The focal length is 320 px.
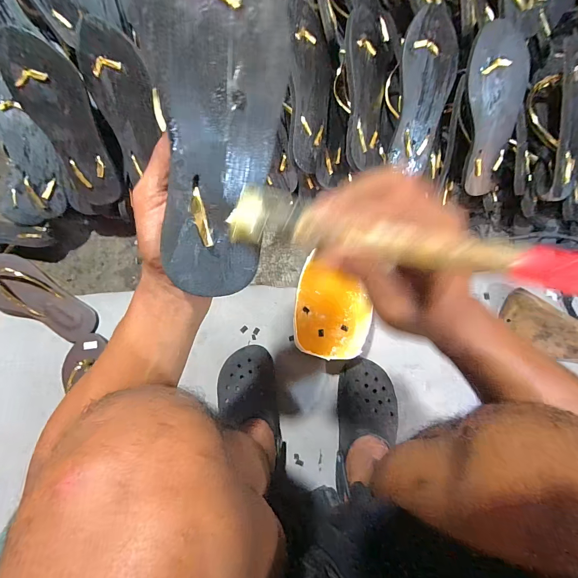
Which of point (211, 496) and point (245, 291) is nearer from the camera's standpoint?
point (211, 496)

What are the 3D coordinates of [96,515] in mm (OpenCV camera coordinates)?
(-76, 89, 124)

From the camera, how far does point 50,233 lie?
0.623 metres

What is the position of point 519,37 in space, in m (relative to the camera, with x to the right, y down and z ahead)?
(0.348, -0.381, 0.479)

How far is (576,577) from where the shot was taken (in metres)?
0.121

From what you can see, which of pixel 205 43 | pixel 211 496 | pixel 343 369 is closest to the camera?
pixel 211 496

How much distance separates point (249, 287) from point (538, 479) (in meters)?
0.529

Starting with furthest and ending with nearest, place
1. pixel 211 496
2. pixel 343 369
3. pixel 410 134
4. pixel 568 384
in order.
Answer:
pixel 343 369 → pixel 410 134 → pixel 568 384 → pixel 211 496

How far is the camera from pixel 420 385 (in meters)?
0.598

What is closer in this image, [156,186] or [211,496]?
[211,496]

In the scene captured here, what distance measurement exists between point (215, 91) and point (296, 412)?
534mm

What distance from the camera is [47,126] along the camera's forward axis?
47.9 cm

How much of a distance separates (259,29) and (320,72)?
0.348 m

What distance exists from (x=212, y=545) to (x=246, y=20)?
27.6 cm

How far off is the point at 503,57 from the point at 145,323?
61.6 cm

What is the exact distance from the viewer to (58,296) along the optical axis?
1.991 feet

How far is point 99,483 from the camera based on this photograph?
5.17 inches

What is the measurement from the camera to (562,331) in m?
0.564

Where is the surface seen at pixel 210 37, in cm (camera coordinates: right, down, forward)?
(-4.7, -15.0, 18.8)

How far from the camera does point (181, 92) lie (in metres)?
0.188

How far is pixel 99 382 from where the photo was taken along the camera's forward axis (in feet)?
0.856

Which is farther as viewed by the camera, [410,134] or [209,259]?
[410,134]

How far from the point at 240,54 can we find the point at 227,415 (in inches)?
19.97
